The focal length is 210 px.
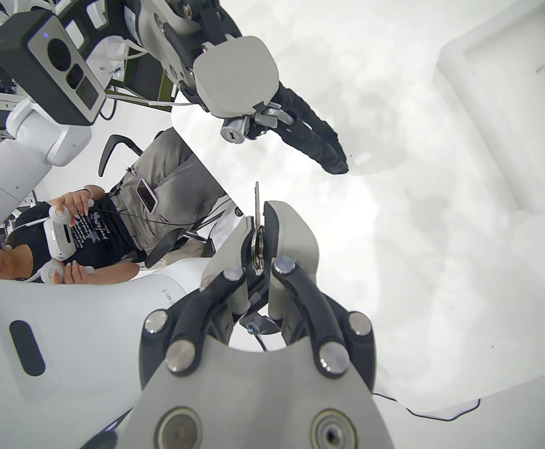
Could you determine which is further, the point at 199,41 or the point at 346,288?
the point at 346,288

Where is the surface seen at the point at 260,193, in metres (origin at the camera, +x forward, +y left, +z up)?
(0.498, 0.007, 0.057)

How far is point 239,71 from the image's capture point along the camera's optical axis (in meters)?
0.129

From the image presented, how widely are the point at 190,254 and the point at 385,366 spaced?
3.035 feet

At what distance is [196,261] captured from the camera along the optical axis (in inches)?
20.90

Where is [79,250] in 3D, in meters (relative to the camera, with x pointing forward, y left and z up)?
(0.732, 0.680, -0.125)

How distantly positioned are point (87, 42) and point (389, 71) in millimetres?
403

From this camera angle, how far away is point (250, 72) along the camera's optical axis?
0.132 m

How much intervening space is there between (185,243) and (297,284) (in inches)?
40.87

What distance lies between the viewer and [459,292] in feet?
1.016

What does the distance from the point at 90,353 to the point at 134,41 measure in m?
0.357

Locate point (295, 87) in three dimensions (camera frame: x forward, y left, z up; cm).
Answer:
(40.5, -6.6, 26.6)

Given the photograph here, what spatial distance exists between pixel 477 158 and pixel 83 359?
60.2 centimetres

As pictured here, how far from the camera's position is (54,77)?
0.109 meters

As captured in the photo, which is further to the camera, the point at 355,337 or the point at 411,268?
the point at 411,268

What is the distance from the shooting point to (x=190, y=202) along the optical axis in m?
0.798

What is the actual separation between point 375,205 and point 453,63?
23.3 cm

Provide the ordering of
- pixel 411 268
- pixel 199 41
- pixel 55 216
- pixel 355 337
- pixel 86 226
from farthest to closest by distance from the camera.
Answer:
pixel 86 226 → pixel 55 216 → pixel 411 268 → pixel 199 41 → pixel 355 337

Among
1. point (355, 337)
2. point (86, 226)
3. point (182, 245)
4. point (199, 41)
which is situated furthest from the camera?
point (182, 245)

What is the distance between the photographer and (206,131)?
0.558m

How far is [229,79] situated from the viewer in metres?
0.127

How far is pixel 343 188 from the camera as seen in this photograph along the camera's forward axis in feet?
1.280
